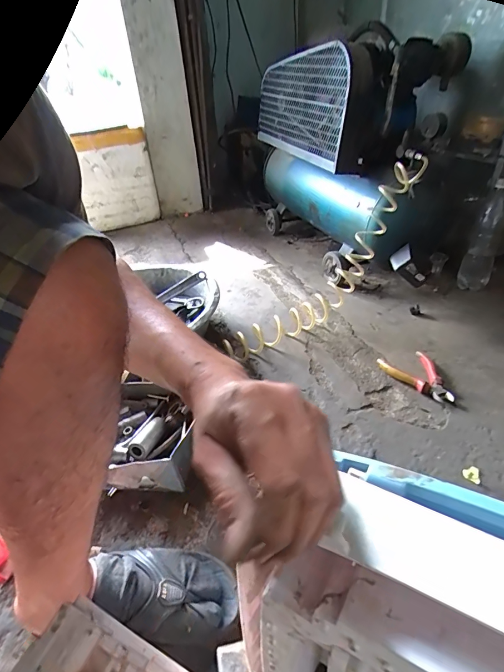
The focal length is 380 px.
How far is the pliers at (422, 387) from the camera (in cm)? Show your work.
Opposite edges: (377, 358), (455, 400)
Real size across the line of sight ≈ 20.1 cm
Size in the image = √((455 − 377)² + (400 − 358)²) = 89 px
Distance = focal length × real size ÷ size in the image = 380 × 20.1 ÷ 89 = 85.8 cm
